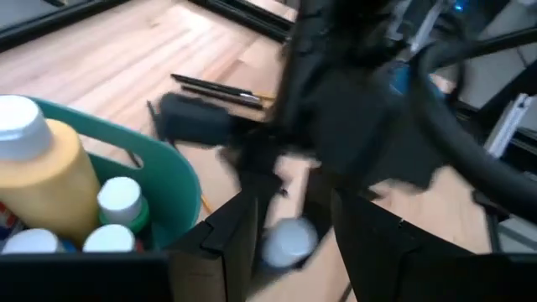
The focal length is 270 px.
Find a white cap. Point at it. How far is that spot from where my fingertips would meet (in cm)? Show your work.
Where the fingertips would meet: at (295, 200), depth ≈ 11.0 cm
White cap: at (25, 131), depth ≈ 13.4 cm
Forward = object depth − fingertip depth = 13.4 − 11.0 = 2.4 cm
Right of the fingertips ≈ -13.2 cm
Down from the fingertips ≈ -3.0 cm
Straight-line distance = √(forward² + right² + down²) = √(2.4² + (-13.2)² + (-3.0)²) = 13.7 cm
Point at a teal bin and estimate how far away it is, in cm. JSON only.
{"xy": [166, 179], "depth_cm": 21.7}
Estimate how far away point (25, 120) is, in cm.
13.5
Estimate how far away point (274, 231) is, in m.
0.171
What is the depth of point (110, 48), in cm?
42.8
